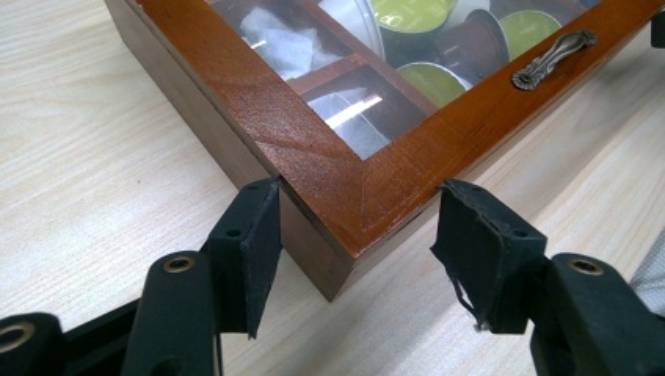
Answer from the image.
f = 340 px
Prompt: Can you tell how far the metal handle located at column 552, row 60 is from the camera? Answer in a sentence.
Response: Seen from the camera, the metal handle located at column 552, row 60 lies at a depth of 5.6 inches.

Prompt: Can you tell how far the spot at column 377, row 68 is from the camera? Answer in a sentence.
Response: Seen from the camera, the spot at column 377, row 68 lies at a depth of 5.6 inches.

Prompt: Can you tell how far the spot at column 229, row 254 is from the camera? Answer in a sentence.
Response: Seen from the camera, the spot at column 229, row 254 lies at a depth of 2.8 inches.

